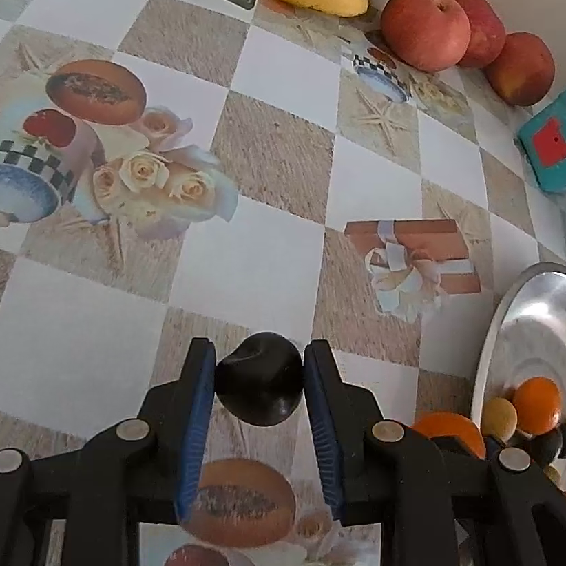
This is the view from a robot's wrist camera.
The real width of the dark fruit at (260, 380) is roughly 0.03 metres.
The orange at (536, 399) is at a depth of 0.20 metres.
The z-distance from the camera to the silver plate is 0.26 metres.
